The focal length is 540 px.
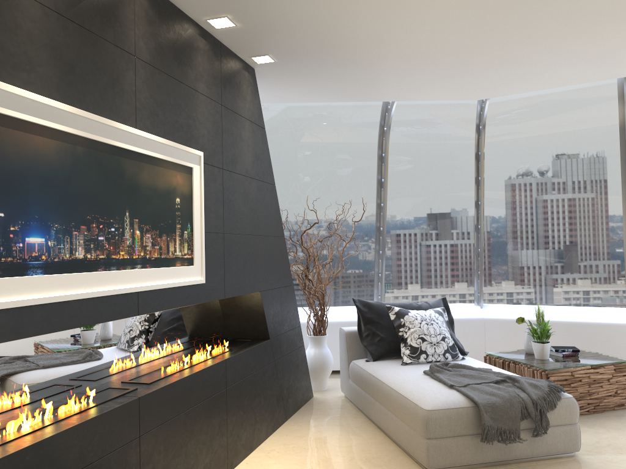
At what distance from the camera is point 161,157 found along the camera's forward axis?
2.91 metres

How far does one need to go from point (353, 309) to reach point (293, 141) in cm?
217

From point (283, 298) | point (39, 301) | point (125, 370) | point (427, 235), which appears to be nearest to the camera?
point (39, 301)

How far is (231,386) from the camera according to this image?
12.1 ft

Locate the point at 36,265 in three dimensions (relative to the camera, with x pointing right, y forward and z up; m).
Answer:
(-1.06, 2.08, -0.12)

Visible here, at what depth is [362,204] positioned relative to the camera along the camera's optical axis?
6.60 m

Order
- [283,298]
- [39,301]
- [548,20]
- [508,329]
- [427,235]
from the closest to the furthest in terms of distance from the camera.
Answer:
[39,301] < [548,20] < [283,298] < [508,329] < [427,235]

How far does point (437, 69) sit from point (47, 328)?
3.47 meters

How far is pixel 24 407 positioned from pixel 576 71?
14.9 feet

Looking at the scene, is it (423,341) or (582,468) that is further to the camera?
(423,341)

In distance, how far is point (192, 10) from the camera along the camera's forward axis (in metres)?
3.20

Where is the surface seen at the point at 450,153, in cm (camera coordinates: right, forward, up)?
(165, 648, 97)

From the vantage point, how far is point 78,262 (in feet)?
7.52

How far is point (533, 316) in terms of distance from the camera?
6.25m

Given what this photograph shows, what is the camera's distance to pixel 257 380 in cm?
410

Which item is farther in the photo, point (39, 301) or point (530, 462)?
point (530, 462)

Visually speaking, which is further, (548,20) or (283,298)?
(283,298)

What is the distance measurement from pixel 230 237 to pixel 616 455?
3074mm

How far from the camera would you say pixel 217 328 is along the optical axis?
431cm

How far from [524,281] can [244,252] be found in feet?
13.5

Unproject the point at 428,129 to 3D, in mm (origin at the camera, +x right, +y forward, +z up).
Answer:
(1359, 6358, 1230)

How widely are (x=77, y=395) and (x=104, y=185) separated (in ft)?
3.20

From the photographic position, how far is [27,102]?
6.70ft
